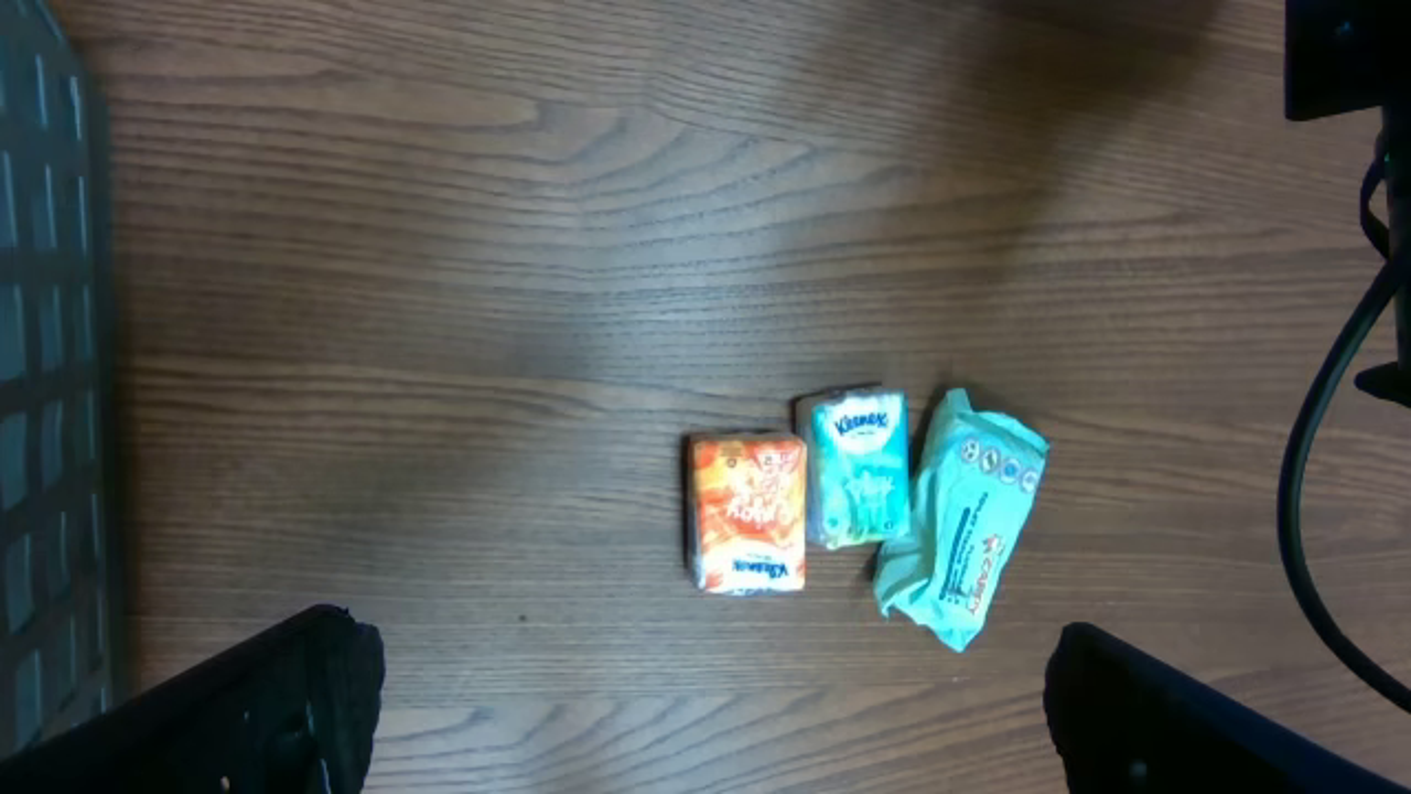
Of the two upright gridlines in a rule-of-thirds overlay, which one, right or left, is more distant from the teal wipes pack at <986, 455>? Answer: left
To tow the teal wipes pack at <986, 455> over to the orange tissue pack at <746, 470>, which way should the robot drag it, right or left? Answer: left
